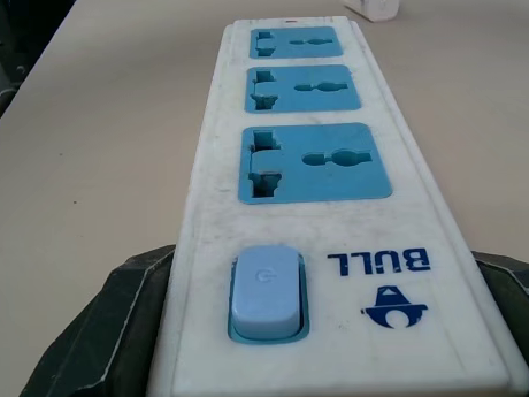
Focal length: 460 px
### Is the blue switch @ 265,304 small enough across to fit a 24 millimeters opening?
Yes.

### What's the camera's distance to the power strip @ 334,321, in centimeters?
About 6.9 centimeters.

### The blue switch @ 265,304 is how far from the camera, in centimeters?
About 6.9 centimeters.

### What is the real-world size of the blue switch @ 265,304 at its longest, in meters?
About 0.015 meters.

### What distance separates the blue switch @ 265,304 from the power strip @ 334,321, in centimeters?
About 1.1 centimeters.

